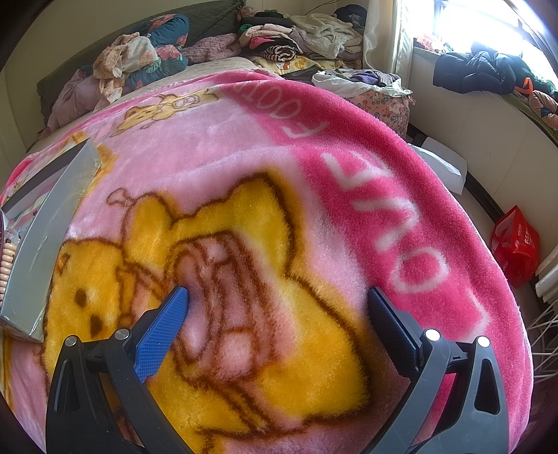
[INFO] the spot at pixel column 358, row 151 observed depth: 13.4 centimeters
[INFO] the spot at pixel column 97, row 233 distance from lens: 11.4 centimeters
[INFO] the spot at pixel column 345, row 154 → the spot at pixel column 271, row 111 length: 12.7 centimeters
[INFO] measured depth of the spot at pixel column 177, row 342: 7.7 centimeters
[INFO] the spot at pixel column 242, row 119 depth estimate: 21.0 centimeters
